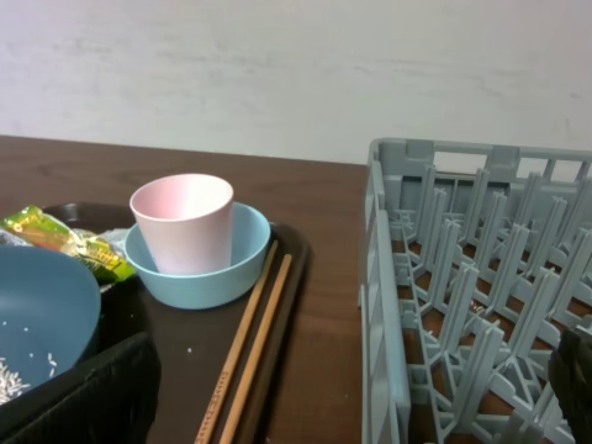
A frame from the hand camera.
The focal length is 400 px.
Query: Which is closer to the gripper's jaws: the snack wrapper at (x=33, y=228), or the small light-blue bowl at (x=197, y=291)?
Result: the small light-blue bowl
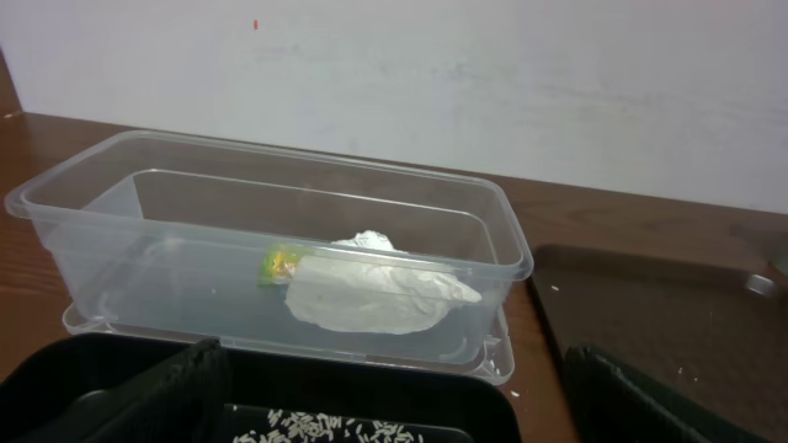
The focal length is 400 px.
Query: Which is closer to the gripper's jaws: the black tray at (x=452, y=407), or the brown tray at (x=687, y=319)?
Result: the black tray
